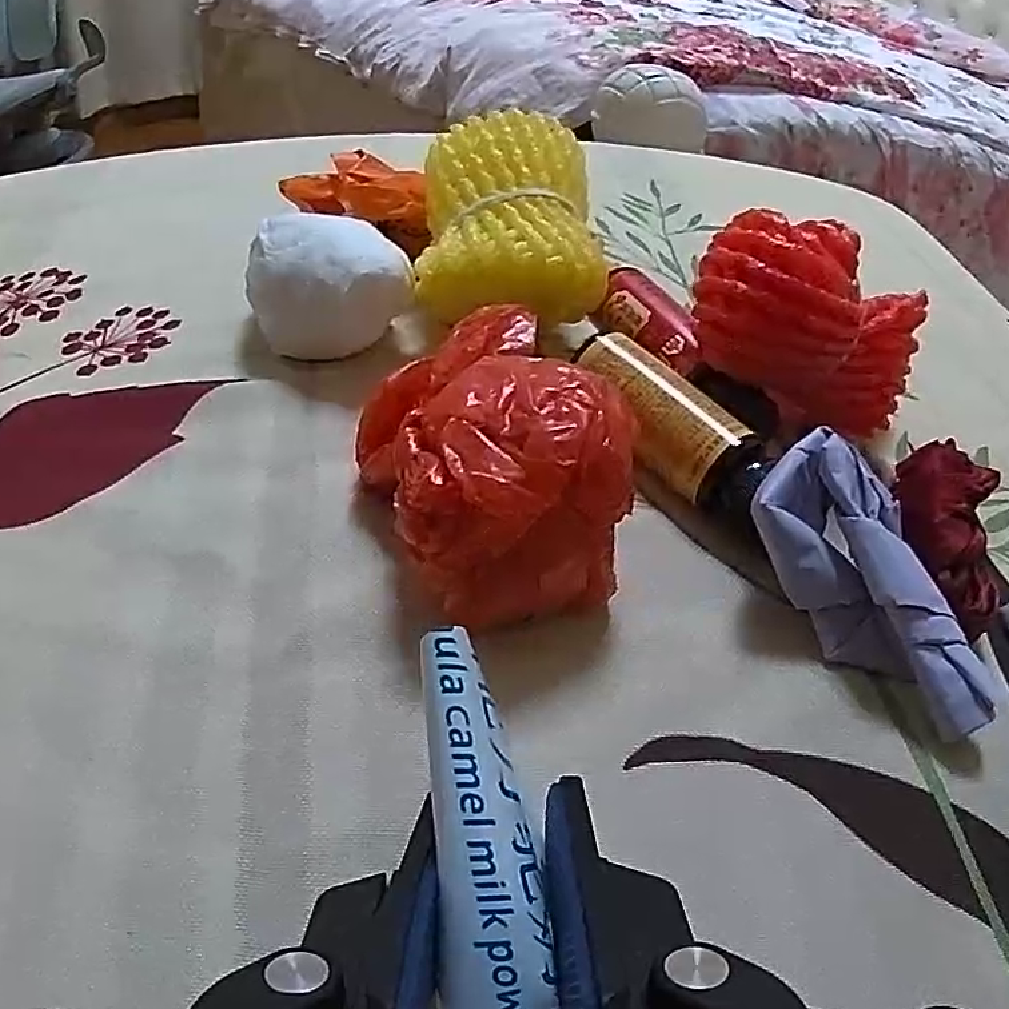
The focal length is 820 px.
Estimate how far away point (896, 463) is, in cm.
22.5
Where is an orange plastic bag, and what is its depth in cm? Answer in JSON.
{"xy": [501, 453], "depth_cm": 14.5}
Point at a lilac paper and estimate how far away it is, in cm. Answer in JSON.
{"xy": [826, 514], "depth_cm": 17.4}
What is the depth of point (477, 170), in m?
0.214
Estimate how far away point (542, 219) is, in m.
0.207
